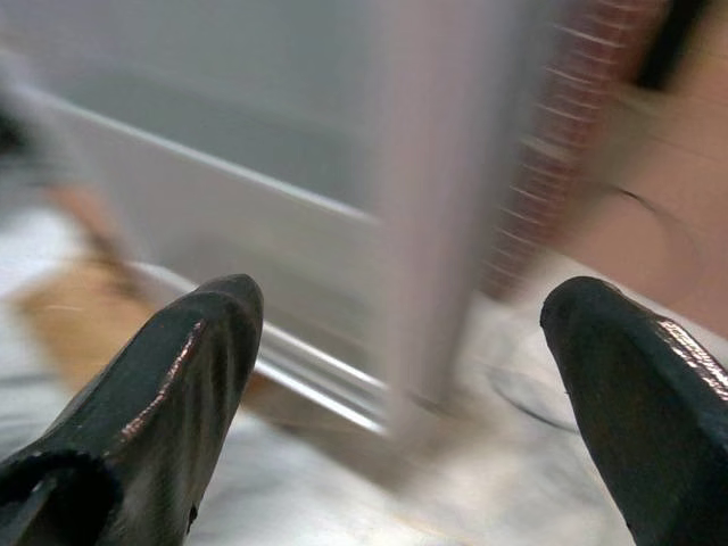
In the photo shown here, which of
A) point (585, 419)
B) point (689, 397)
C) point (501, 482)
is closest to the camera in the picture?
point (689, 397)

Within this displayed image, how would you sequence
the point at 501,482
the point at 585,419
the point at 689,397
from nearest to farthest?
the point at 689,397, the point at 585,419, the point at 501,482

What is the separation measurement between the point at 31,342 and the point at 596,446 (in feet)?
3.685

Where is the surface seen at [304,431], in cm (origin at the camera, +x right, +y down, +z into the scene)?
(-11.1, 29.4, 83.1)

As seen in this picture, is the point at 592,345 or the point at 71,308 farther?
the point at 71,308

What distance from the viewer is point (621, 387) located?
2.90 inches

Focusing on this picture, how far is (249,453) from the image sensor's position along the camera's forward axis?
2.662ft

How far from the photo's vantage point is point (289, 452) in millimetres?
810

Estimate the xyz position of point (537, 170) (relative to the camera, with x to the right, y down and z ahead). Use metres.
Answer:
(0.266, -0.154, 0.706)

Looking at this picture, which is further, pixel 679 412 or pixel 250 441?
pixel 250 441

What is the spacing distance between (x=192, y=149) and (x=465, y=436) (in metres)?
0.668

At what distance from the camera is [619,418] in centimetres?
7.5

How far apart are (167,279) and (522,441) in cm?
65.1

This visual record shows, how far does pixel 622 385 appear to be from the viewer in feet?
0.240

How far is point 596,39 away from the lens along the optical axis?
0.540m

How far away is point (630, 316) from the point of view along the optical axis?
7.7cm

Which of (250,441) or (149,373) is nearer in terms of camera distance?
(149,373)

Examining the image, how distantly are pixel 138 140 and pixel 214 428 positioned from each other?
0.414 meters

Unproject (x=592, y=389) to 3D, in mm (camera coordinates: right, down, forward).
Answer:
(41, 22, 83)

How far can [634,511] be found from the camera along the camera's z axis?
72 mm

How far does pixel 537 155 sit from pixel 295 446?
634 millimetres

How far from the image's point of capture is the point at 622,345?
73mm
